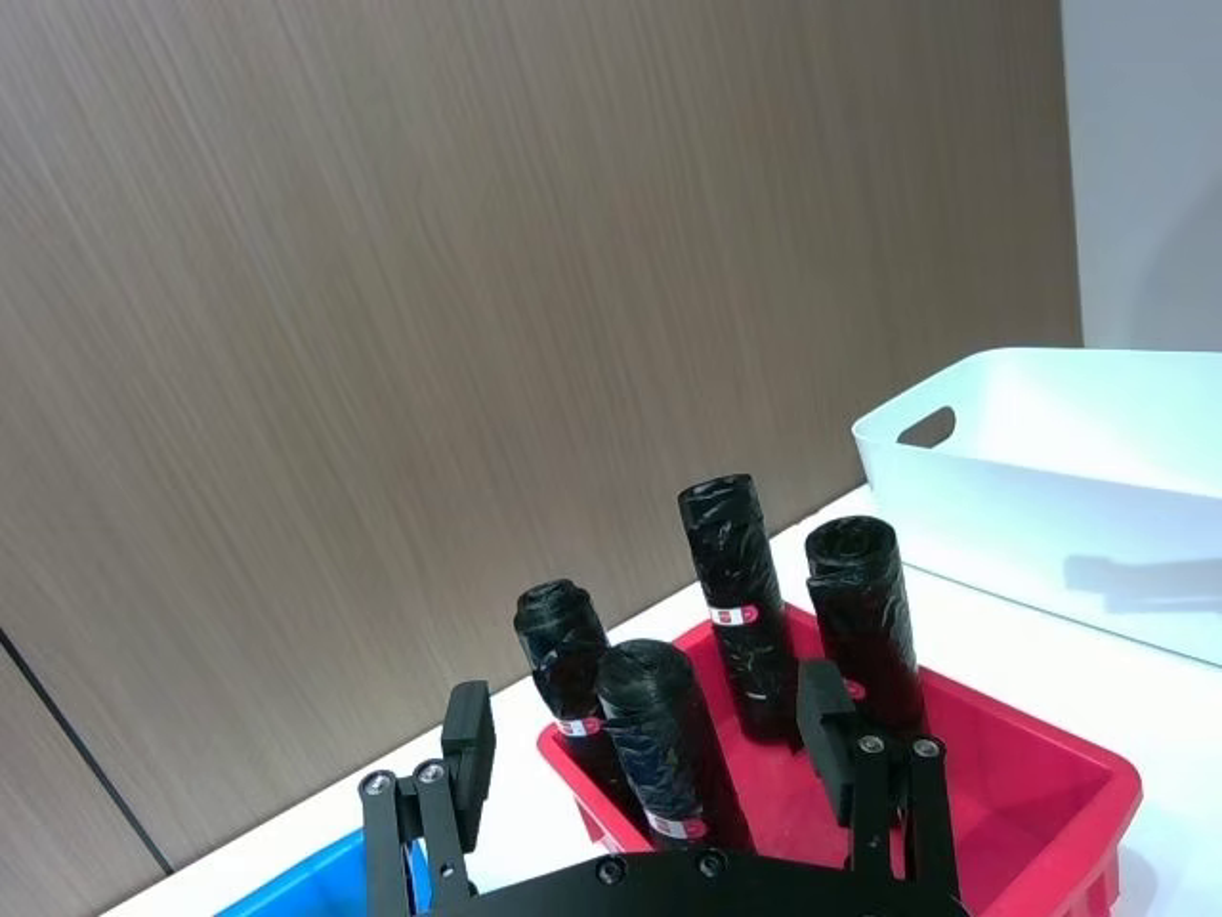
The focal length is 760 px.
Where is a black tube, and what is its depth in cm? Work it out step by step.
Pixel: (659, 725)
Edge pixels: (625, 768), (715, 736)
Span in pixels = √((715 − 625)² + (768 − 736)²) = 96 px
Real span ≈ 3.9 cm
Distance from the camera = focal length × real span ÷ span in pixels = 760 × 3.9 ÷ 96 = 30.9 cm
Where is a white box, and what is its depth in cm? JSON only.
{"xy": [1066, 501], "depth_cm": 43.8}
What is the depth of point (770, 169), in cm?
63.0
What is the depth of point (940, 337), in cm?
75.5
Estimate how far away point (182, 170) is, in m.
0.445
